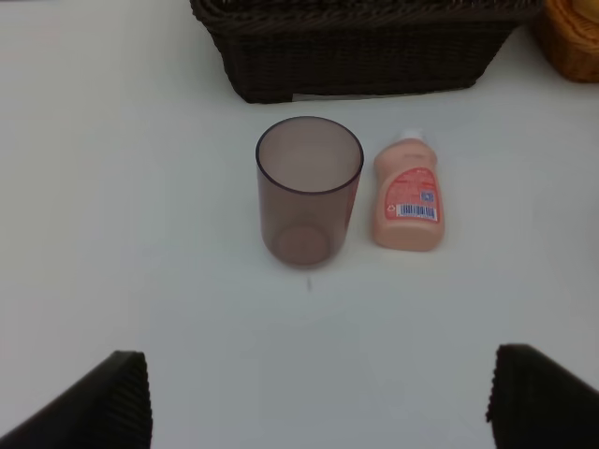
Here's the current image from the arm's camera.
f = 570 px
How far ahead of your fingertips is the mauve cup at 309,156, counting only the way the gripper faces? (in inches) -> 10.3
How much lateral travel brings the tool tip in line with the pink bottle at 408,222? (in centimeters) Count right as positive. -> +7.5
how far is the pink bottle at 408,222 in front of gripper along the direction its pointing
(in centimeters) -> 28.1
